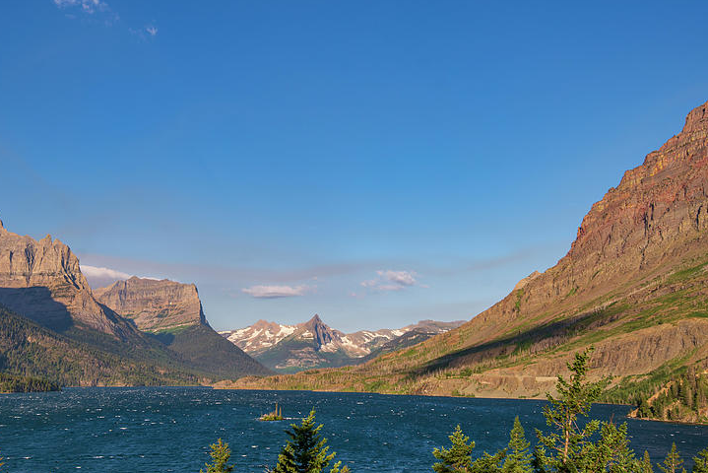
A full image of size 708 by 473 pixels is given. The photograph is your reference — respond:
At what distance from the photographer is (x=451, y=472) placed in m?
37.7

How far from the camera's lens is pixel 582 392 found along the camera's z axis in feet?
110

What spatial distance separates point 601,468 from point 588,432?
2.29 m

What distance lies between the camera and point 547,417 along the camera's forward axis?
3327cm

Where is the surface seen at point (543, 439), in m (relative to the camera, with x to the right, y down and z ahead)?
(12.62, 13.61, 34.61)

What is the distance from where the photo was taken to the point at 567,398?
34087mm

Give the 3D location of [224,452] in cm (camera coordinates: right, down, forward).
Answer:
(-1339, 2245, 5373)

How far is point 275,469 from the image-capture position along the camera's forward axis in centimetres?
3826

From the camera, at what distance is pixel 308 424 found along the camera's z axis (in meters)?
37.0

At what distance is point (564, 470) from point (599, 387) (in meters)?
5.82

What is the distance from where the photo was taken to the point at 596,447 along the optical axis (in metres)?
32.2

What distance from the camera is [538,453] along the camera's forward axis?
35.5 meters

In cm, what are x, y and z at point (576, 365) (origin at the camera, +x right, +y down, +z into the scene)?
(1488, 869, 3474)

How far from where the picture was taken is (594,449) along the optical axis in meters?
31.9
